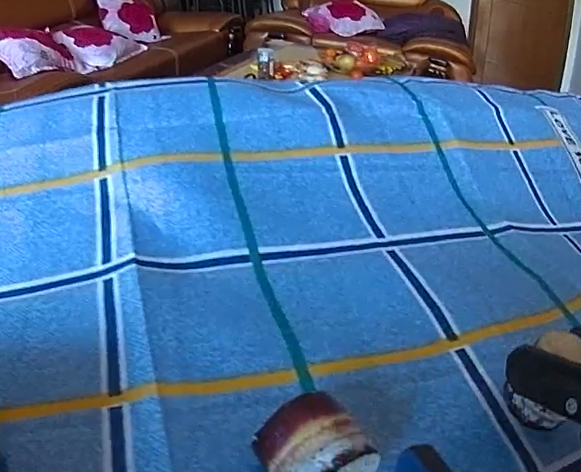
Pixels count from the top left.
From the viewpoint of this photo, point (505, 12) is 349 centimetres away.
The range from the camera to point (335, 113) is 33 centimetres.
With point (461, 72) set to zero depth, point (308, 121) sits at -261 centimetres.
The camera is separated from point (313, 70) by 180 centimetres.
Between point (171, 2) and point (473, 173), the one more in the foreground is point (473, 173).
